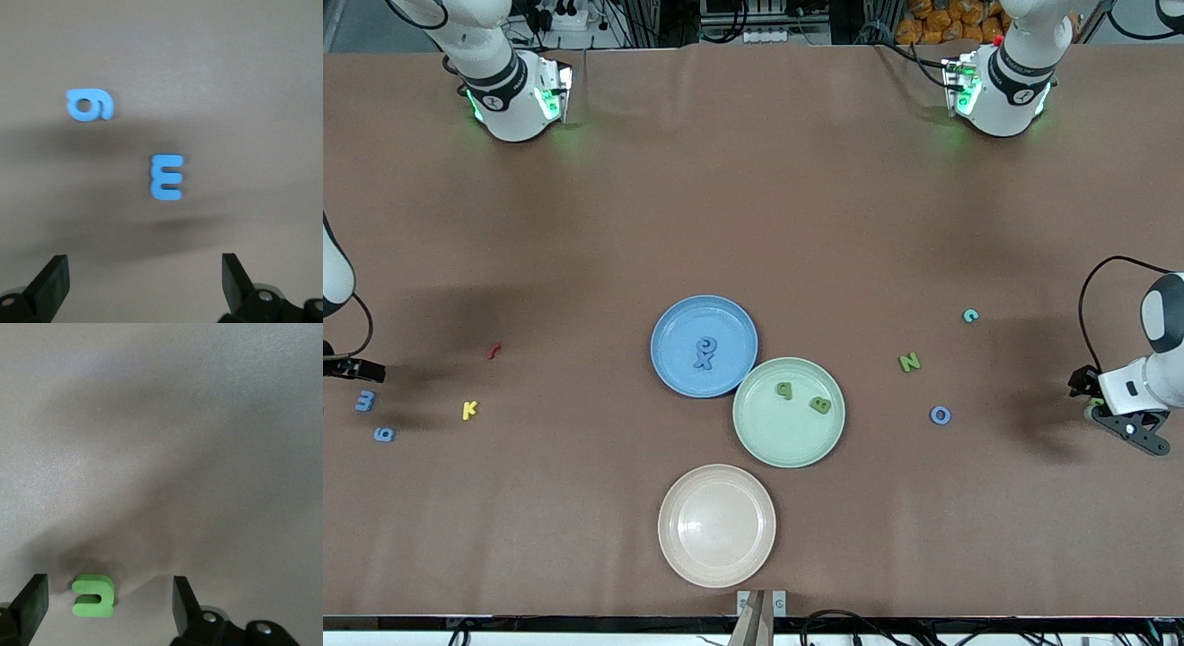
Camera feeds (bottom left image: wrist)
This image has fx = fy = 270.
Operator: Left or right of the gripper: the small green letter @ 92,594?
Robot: left
